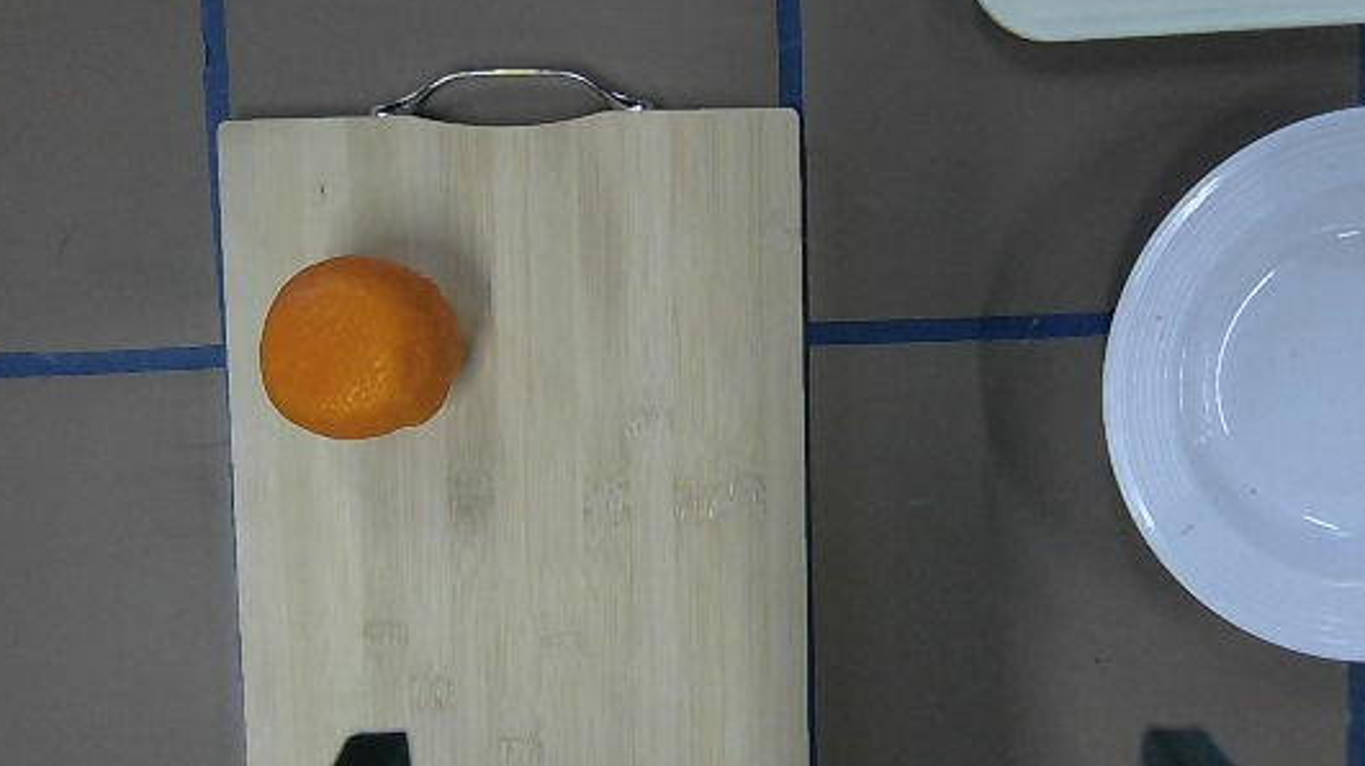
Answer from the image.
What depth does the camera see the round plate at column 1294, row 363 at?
roughly 50.3 centimetres
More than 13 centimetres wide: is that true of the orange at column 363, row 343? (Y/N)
N
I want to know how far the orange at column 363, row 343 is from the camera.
roughly 44.1 centimetres
